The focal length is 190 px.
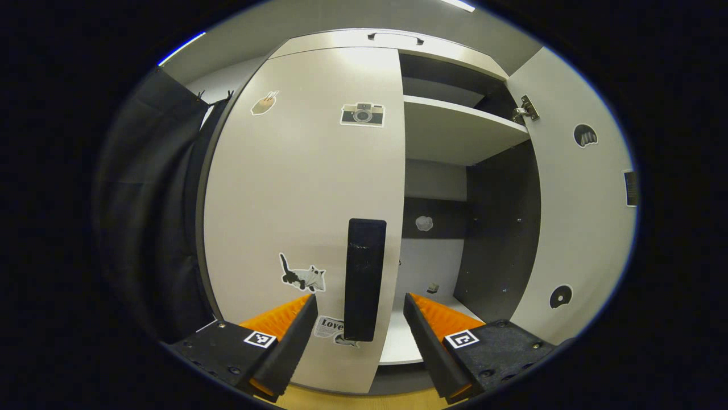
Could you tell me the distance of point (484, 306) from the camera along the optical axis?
11.71 inches

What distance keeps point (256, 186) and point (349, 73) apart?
0.219 meters

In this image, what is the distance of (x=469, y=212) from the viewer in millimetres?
459

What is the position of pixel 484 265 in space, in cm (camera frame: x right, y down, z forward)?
(29.6, 15.8, 35.0)

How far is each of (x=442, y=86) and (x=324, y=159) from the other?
1.231 ft

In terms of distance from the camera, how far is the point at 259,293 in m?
0.180

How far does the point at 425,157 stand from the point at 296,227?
0.400m

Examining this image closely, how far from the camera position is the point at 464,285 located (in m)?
0.424

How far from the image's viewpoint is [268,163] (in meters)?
0.186

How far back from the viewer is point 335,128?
18.7cm

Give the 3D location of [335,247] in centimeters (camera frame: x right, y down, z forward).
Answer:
(-2.8, 4.7, 18.0)

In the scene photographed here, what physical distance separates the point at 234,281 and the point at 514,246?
47.5 cm

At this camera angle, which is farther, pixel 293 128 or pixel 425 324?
pixel 293 128

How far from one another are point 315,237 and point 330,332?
144 millimetres

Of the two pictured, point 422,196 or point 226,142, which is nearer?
point 226,142

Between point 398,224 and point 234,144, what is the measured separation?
24.1 centimetres

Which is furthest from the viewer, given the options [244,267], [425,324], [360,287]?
[244,267]

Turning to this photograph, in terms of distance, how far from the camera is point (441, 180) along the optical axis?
0.480m

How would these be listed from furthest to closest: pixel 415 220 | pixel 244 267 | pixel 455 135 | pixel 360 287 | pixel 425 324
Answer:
pixel 415 220 → pixel 455 135 → pixel 244 267 → pixel 360 287 → pixel 425 324

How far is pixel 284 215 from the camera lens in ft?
0.600

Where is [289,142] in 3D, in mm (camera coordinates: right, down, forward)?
(-85, -86, 187)

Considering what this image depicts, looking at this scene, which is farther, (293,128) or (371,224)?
(293,128)

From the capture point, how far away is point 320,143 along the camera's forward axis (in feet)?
0.611
